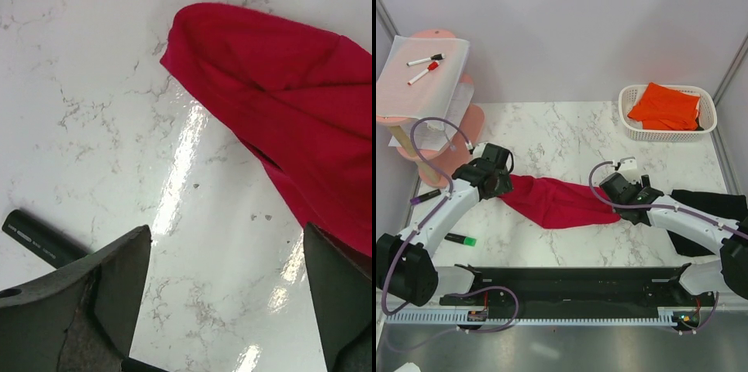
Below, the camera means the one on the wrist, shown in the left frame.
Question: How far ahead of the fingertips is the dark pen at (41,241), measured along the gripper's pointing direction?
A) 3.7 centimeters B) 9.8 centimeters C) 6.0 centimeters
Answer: C

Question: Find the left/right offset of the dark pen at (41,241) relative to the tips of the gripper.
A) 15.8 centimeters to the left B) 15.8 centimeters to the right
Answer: A

